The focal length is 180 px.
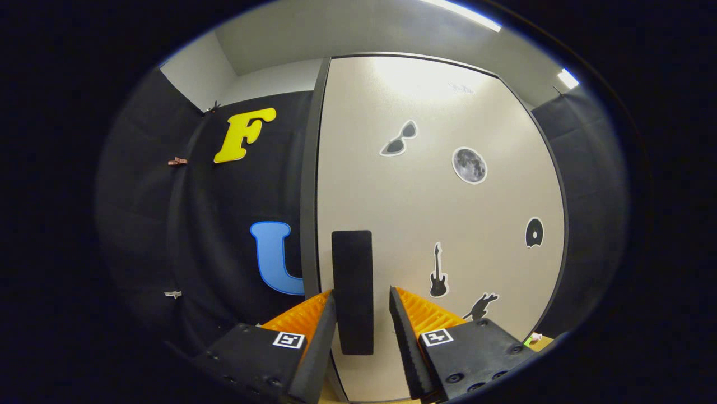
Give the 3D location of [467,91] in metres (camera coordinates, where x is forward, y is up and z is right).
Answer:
(0.204, 0.223, 0.185)

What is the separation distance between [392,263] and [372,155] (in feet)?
0.400

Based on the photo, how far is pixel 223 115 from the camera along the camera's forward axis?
590mm

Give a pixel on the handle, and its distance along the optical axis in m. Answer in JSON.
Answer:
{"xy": [352, 292], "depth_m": 0.121}

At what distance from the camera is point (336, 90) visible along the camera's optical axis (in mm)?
197

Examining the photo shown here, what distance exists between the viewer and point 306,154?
17.4 cm

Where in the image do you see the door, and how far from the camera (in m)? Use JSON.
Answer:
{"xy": [448, 213], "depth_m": 0.165}

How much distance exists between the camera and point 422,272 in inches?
6.03

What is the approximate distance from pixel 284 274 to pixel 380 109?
569 mm

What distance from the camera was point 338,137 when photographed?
0.587 ft

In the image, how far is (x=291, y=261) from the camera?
51.9cm

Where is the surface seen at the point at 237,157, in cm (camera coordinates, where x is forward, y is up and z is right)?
(55.5, 21.4, -47.6)

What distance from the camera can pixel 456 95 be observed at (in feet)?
0.658

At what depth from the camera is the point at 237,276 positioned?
44.4cm

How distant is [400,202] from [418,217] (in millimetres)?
24

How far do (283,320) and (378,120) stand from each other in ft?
0.746

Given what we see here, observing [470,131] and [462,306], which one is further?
[470,131]

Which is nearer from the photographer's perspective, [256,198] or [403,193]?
[403,193]

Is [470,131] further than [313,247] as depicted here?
Yes
